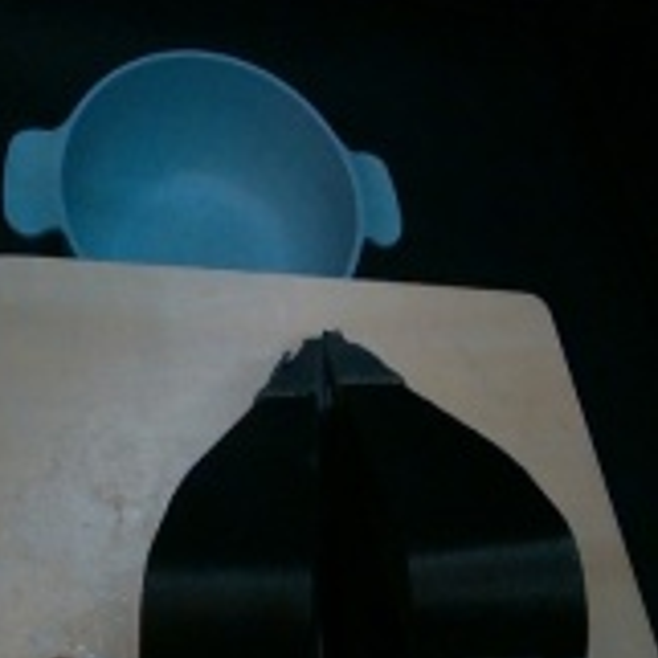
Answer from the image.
What's the camera's distance to the spot at (239, 447), in cm? Just the number.
Answer: 9.6
Distance of the spot at (443, 463) from the lens, in cm? Just the number.
Answer: 9.0
From this vantage point, how far off is the spot at (463, 594), in cm? Just the number.
Answer: 7.2
What's the camera's distance to the spot at (308, 553), in cm? Just the number.
Answer: 7.5
What is the distance between the camera and the spot at (230, 651), in cm? Just the number.
Answer: 7.1
Camera-wise, the spot at (382, 439) or the spot at (574, 578), which is closer?
Answer: spot at (574, 578)
